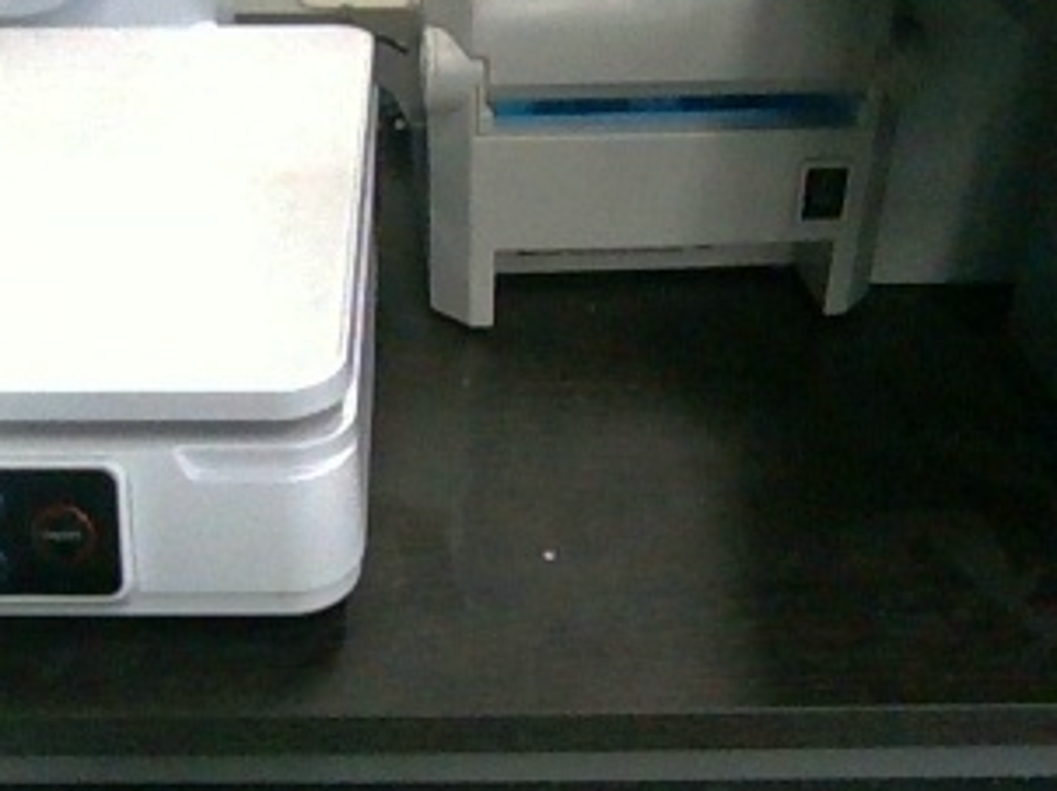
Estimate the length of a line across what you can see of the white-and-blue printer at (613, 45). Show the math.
Physical size ≈ 17.3 cm
Endpoints: (412, 53), (895, 34)
Size in the image = √((895 - 412)² + (53 - 34)²) = 483 px
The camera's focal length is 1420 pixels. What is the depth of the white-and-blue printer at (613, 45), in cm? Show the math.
Depth = focal length × physical size / size in the image = 1420 × 17.3 / 483 = 50.9 cm
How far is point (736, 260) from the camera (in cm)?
58.6
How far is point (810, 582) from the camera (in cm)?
43.3
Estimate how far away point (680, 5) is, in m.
0.494
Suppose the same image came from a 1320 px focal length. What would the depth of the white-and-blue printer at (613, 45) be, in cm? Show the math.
Depth = focal length × physical size / size in the image = 1320 × 17.3 / 483 = 47.3 cm
